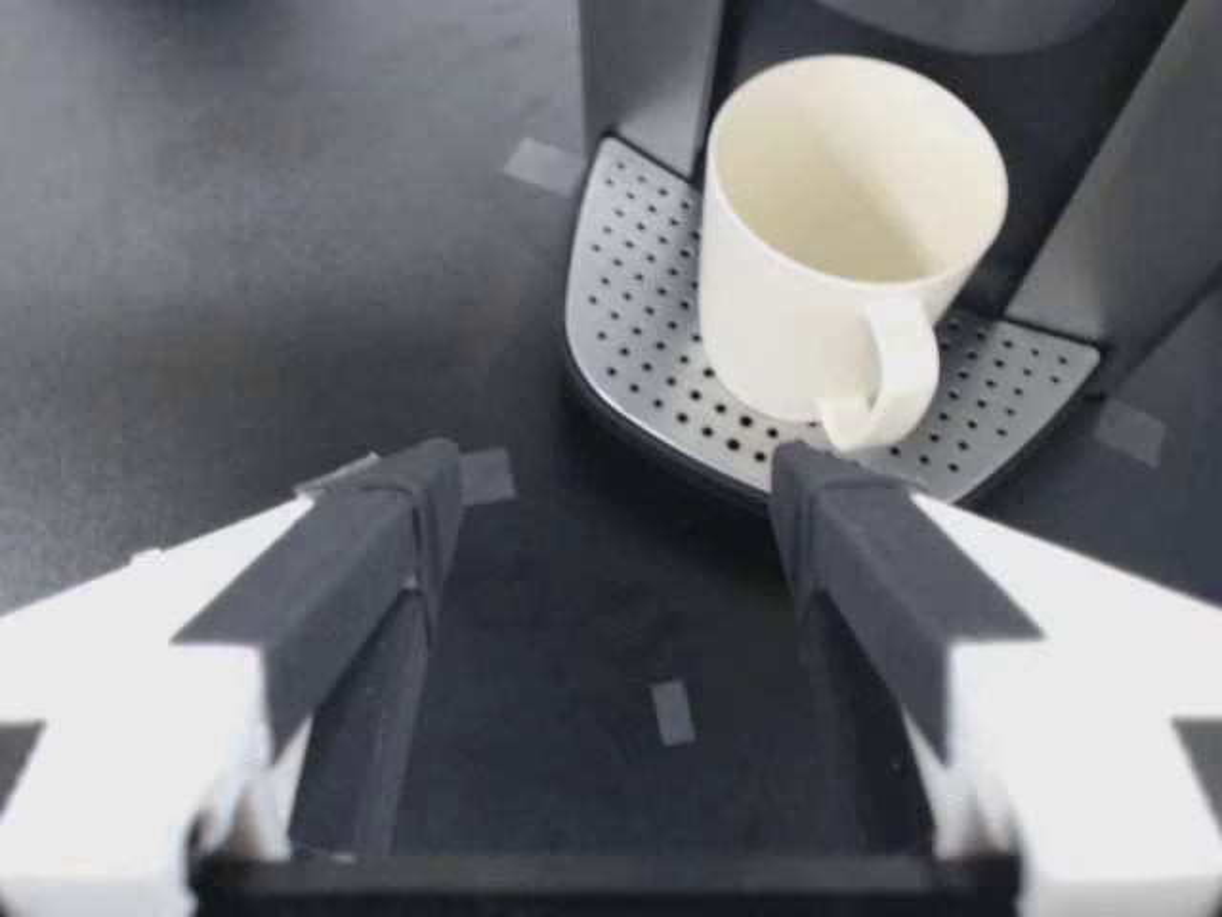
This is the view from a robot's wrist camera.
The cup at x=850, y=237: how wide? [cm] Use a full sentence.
Width-wise, the cup at x=850, y=237 comes in at 7.2 centimeters.
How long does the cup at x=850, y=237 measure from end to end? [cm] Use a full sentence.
Tip to tip, the cup at x=850, y=237 measures about 10.8 centimeters.
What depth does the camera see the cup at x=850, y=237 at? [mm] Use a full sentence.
From the viewpoint of this photo, the cup at x=850, y=237 is 390 millimeters away.
